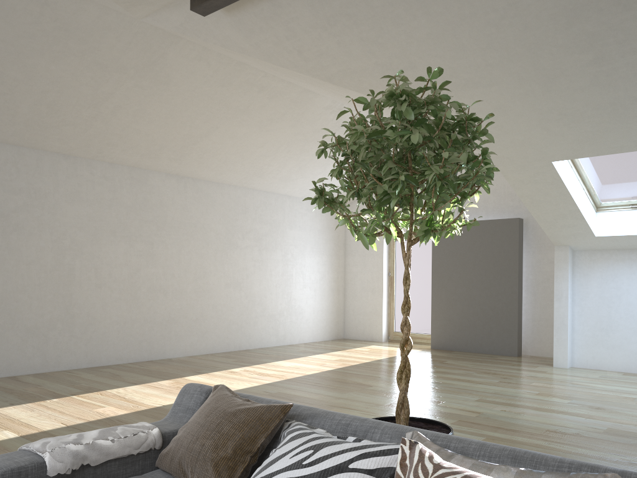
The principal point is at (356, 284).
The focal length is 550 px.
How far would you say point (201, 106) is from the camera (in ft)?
22.7

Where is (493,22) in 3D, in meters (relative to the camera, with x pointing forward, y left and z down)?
(4.35, -1.08, -2.06)

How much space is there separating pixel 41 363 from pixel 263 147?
420 cm

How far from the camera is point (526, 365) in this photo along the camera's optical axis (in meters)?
8.01

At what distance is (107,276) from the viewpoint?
754cm

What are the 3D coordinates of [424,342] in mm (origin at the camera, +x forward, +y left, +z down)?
(10553, -1297, 1092)

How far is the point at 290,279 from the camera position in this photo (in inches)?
405

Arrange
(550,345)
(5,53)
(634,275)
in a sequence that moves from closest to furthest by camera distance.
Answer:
1. (5,53)
2. (634,275)
3. (550,345)

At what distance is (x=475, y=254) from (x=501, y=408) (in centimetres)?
455

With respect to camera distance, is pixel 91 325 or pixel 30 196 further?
pixel 91 325

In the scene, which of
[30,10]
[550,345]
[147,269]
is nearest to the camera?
[30,10]

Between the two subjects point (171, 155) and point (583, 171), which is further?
point (171, 155)

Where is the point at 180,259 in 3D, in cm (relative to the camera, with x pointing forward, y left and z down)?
(842, 269, -38)

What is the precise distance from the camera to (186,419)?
2.39 m

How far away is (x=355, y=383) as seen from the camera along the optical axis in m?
6.38

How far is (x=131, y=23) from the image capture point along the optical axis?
17.6 feet

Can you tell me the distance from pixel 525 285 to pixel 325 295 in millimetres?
3937

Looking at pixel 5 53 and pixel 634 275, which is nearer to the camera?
pixel 5 53

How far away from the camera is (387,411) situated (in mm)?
5023

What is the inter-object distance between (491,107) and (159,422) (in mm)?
4303

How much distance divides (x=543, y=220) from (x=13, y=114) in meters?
6.42

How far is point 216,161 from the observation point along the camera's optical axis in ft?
27.3

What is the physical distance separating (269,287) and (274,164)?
2.21 m
